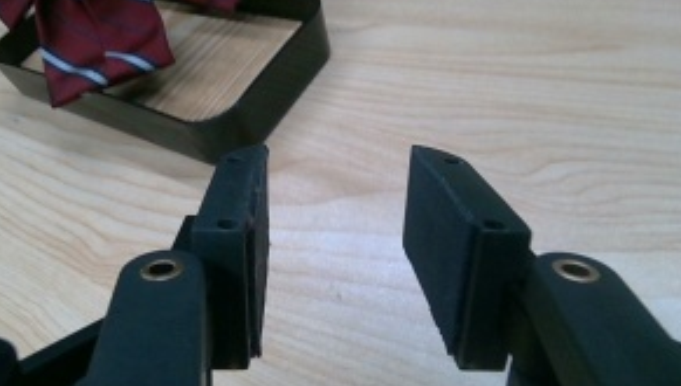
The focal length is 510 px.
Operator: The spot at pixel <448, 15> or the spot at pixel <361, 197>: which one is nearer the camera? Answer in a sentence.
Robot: The nearer to the camera, of the spot at pixel <448, 15> and the spot at pixel <361, 197>, is the spot at pixel <361, 197>.
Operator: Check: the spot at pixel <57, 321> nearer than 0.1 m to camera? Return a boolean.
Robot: False
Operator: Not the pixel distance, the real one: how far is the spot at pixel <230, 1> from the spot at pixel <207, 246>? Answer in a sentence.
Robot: Taking depth into account, the spot at pixel <230, 1> and the spot at pixel <207, 246> are 0.202 m apart.
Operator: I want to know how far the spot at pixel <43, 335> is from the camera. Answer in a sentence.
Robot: In camera coordinates, the spot at pixel <43, 335> has a depth of 0.195 m.
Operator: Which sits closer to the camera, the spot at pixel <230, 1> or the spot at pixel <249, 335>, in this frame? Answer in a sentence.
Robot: When the spot at pixel <230, 1> and the spot at pixel <249, 335> are compared by distance to the camera, the closer is the spot at pixel <249, 335>.
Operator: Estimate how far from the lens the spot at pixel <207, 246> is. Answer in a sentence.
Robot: Relative to the camera, the spot at pixel <207, 246> sits at a depth of 0.073 m.
